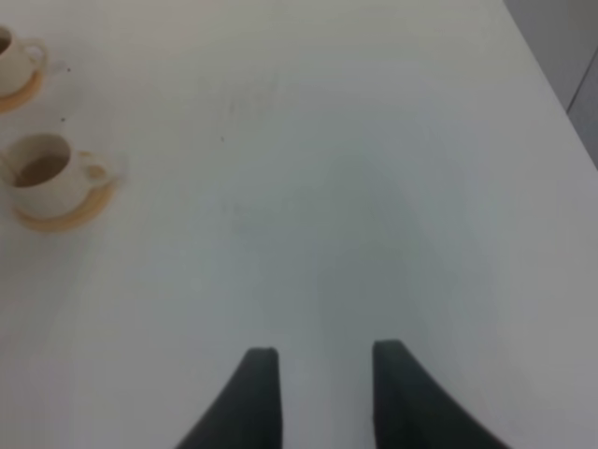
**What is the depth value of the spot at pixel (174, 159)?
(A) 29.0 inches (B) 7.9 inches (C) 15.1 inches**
(C)

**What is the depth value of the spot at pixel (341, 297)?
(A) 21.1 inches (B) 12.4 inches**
(B)

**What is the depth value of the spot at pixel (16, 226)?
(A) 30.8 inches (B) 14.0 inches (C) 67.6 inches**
(B)

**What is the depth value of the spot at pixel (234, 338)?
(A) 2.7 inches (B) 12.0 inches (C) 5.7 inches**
(B)

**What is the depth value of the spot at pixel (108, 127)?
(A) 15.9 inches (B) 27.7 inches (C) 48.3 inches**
(A)

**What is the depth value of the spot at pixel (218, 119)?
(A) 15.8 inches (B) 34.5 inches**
(A)

